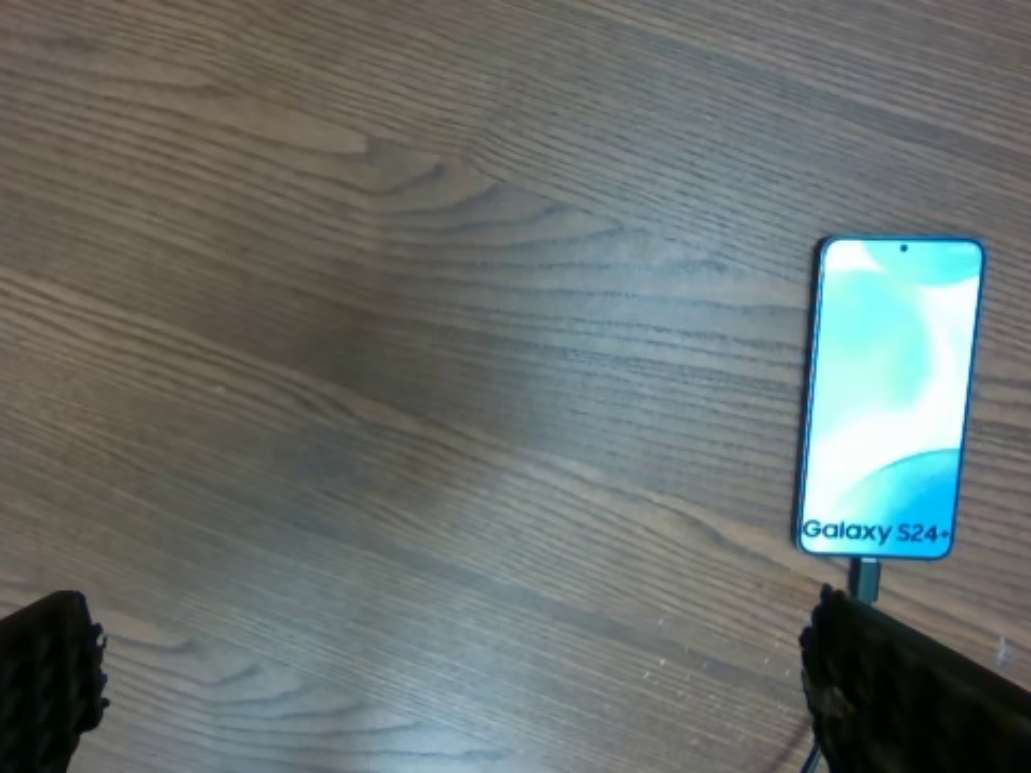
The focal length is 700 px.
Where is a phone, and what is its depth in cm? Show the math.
Location: (896, 290)
Edge pixels: (872, 556), (904, 236)
Apparent size = √((904 − 872)² + (556 − 236)²) = 322 px
True size ≈ 15.7 cm
Depth = focal length × true size / apparent size = 700 × 15.7 / 322 = 34.1 cm
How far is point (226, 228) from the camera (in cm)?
35.4
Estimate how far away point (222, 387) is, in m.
0.364
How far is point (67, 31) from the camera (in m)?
0.349
